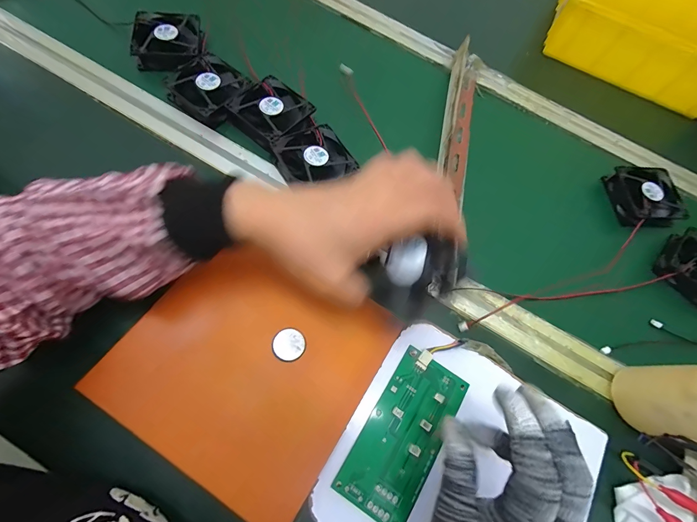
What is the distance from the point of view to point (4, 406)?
0.317 meters

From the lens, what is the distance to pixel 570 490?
177 mm

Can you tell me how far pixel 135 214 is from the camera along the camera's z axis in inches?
8.82

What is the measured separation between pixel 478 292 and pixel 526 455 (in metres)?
0.199

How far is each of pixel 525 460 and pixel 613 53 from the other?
0.632 m

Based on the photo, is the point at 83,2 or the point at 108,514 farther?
the point at 83,2

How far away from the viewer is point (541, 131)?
1.618 ft

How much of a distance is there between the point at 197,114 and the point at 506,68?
2.029ft

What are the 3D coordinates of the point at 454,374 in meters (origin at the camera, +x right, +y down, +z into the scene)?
(0.099, 0.106, 0.308)

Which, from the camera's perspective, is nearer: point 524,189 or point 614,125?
point 524,189

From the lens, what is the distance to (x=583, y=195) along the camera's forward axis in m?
0.475

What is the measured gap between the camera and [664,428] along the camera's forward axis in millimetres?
289

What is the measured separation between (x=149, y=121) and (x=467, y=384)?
66.0cm

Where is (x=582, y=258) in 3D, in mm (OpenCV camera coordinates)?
(333, -4, 468)

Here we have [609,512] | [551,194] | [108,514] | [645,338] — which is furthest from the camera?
[551,194]

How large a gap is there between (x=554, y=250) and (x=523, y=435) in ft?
1.266

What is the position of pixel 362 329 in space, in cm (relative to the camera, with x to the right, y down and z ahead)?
(1.3, 6.6, 31.5)

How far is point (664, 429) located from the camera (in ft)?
0.951

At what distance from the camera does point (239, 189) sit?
0.762 feet

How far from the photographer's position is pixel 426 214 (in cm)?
22.5

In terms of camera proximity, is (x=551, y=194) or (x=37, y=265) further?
(x=551, y=194)

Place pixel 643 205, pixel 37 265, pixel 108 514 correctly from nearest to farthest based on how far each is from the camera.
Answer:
pixel 108 514, pixel 37 265, pixel 643 205

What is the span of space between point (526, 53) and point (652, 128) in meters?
0.261
